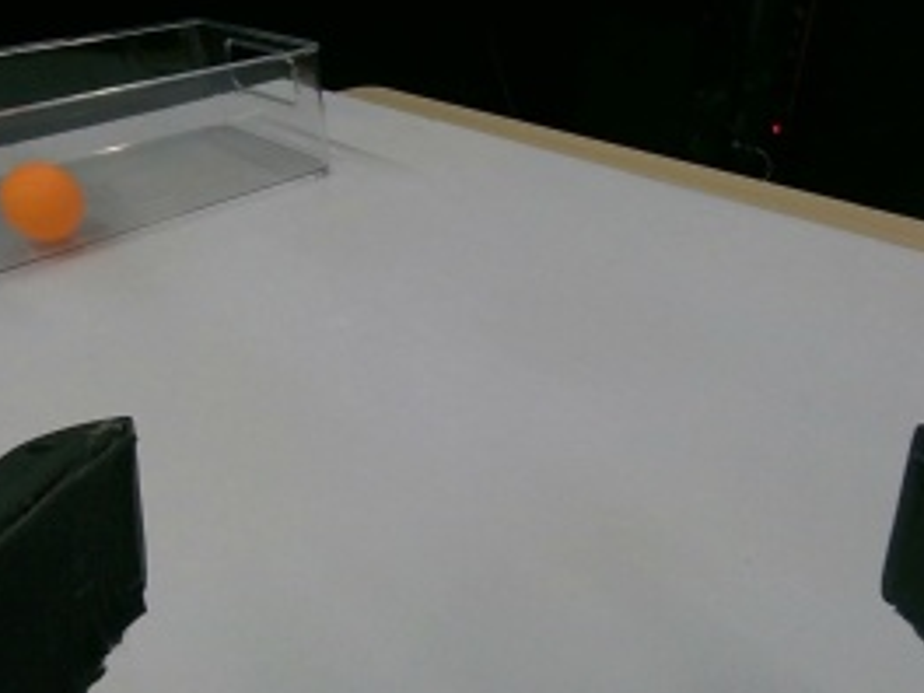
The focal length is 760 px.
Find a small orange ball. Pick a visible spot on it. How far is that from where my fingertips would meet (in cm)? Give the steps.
Where the fingertips would meet: at (496, 429), depth: about 11.2 cm
Small orange ball: at (43, 201), depth: about 38.3 cm
Forward = object depth - fingertip depth = 38.3 - 11.2 = 27.1 cm
Right of the fingertips: about -20.7 cm
Down from the fingertips: about -9.9 cm
Straight-line distance = sqrt(forward^2 + right^2 + down^2) = sqrt(27.1^2 + (-20.7)^2 + (-9.9)^2) = 35.5 cm
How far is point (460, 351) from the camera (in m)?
0.315
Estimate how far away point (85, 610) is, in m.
0.076
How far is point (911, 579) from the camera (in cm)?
8.8
